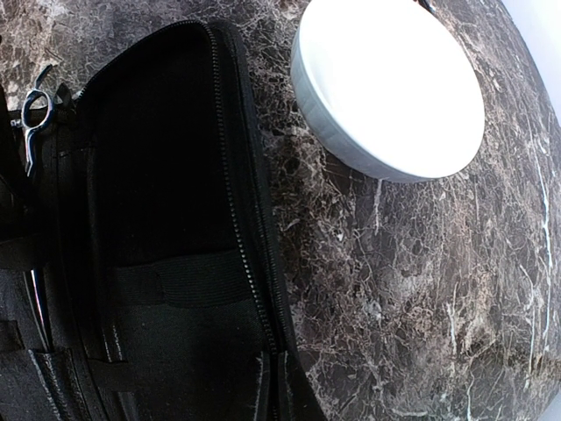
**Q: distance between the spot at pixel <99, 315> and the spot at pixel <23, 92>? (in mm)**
152

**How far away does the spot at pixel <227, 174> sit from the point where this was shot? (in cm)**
9.9

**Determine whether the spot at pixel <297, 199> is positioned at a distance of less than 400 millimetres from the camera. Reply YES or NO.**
YES

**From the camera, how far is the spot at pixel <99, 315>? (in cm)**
13.1

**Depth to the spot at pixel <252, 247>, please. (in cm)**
9.4

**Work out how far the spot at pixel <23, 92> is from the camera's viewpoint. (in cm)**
14.0

